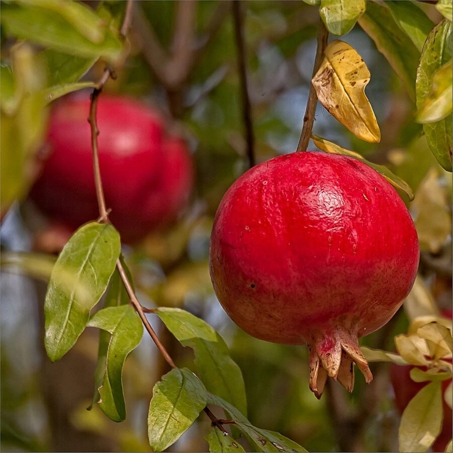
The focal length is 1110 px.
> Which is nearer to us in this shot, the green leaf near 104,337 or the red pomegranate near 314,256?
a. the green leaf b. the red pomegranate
b
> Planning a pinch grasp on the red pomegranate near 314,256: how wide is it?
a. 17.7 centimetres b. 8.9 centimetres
b
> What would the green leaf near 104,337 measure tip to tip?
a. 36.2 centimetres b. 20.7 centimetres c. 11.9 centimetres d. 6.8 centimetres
d
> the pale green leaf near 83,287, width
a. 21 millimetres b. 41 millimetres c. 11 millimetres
a
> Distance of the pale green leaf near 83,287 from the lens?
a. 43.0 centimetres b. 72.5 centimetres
a
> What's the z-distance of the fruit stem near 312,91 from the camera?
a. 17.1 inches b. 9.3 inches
a
